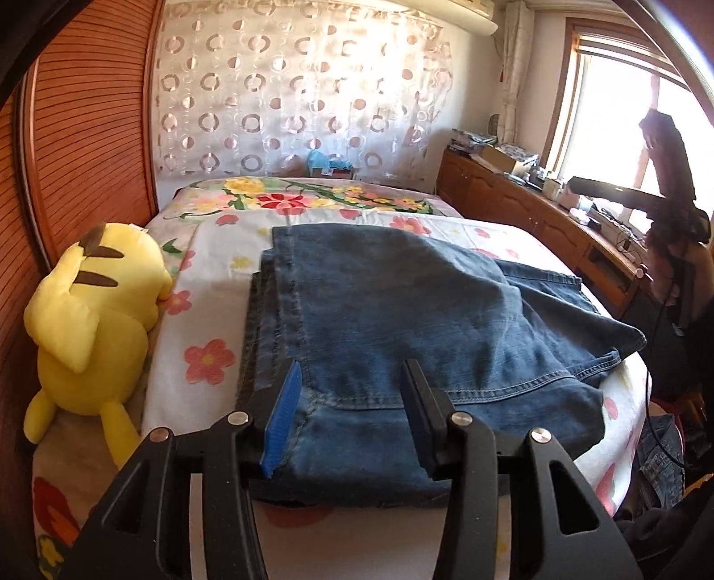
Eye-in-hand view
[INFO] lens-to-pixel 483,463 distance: 55 mm
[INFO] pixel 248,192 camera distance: 1129 mm
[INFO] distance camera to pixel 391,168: 2135 mm
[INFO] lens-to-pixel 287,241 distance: 245 mm
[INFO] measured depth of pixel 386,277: 241 mm
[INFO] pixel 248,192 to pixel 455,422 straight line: 1278 mm
